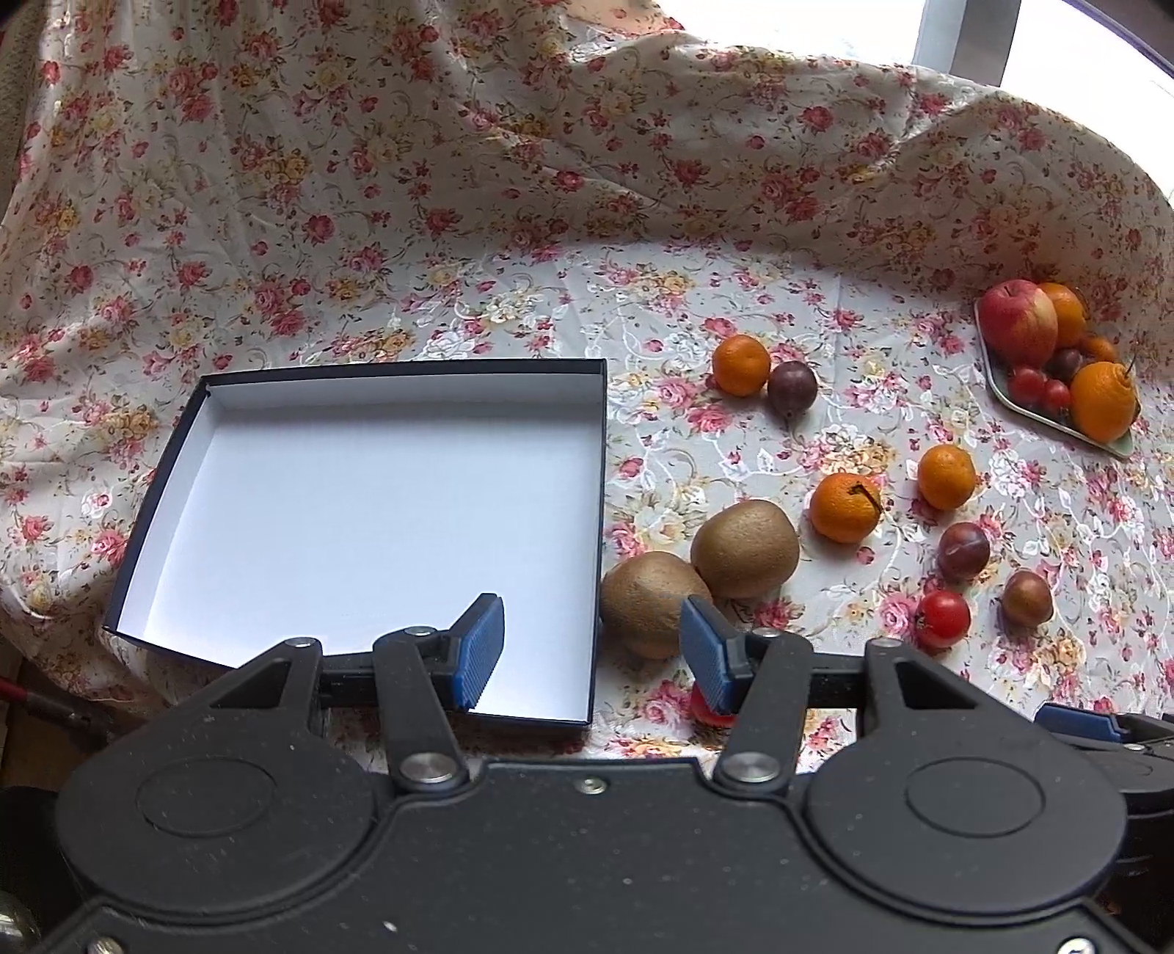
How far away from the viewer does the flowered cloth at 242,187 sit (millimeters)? Close to 340 millimeters.
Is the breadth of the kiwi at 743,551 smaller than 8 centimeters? Yes
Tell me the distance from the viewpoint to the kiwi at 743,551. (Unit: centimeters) About 25.8 centimeters from the camera.
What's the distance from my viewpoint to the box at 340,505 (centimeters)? Estimated at 32.3 centimeters.
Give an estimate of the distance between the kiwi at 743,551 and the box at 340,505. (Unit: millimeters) Estimated: 243 millimeters.
